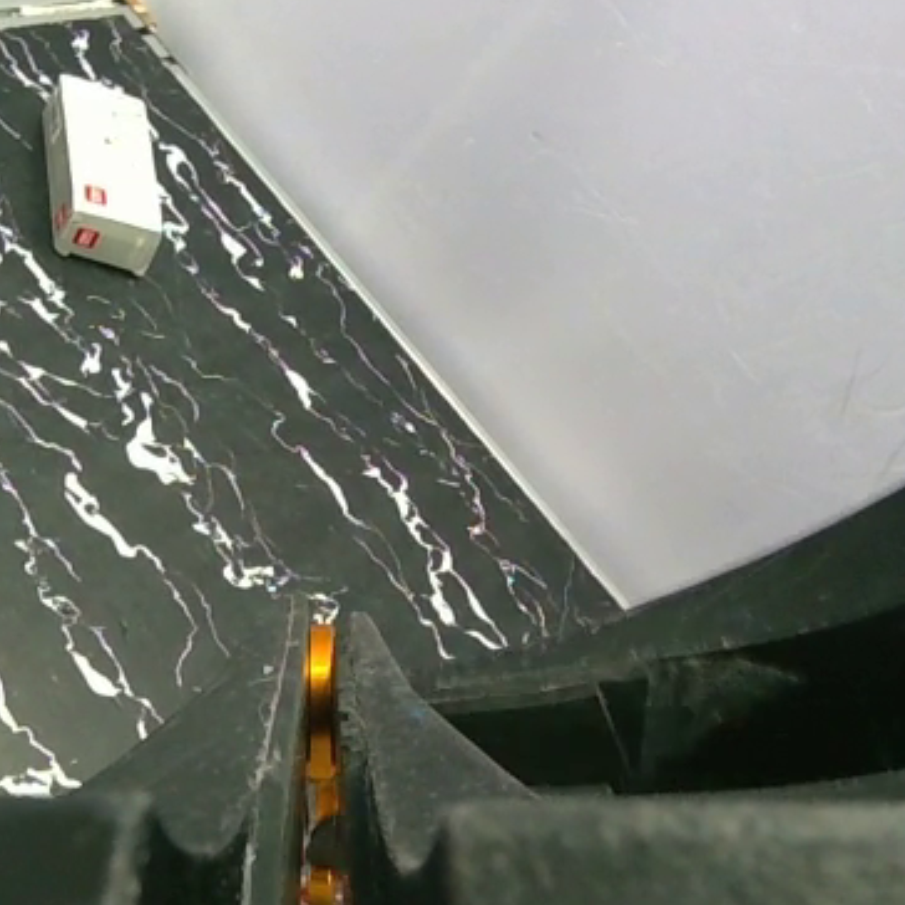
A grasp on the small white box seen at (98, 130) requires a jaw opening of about sixty-one millimetres.
